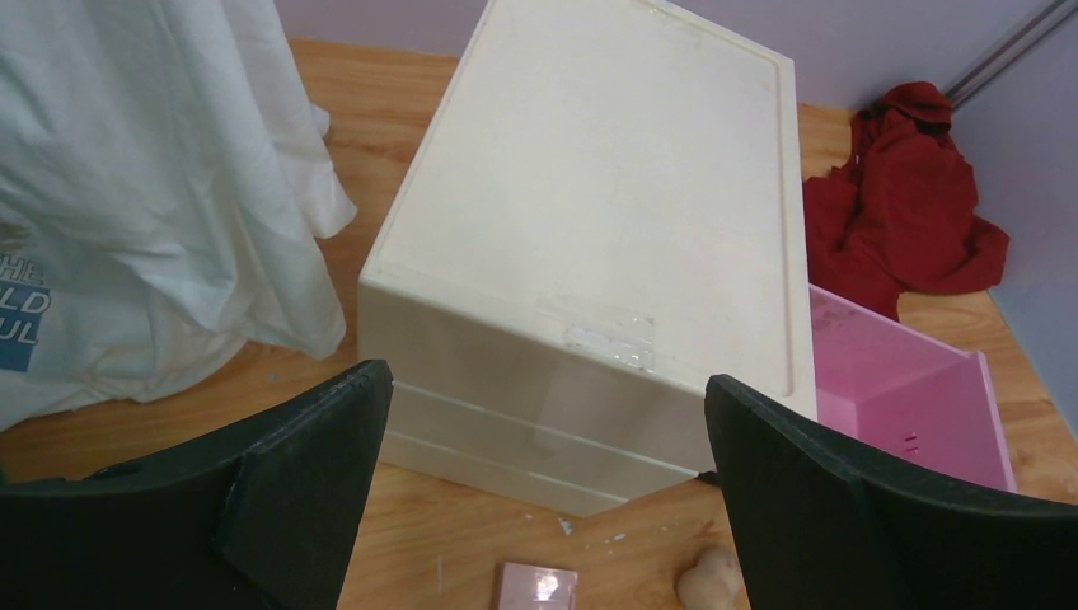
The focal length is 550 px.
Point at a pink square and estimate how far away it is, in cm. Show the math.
Location: (538, 587)
Edge pixels: (497, 585), (576, 585)
Size in the image = 576 - 497 = 79 px
True size ≈ 5.4 cm
Distance from the camera = focal length * true size / size in the image = 550 * 5.4 / 79 = 37.6 cm
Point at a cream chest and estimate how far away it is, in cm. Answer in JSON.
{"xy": [599, 191], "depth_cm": 22.5}
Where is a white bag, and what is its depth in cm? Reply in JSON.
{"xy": [140, 191], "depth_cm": 19.2}
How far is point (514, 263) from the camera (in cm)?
19.5
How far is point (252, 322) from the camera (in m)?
0.27
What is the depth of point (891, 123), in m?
0.72
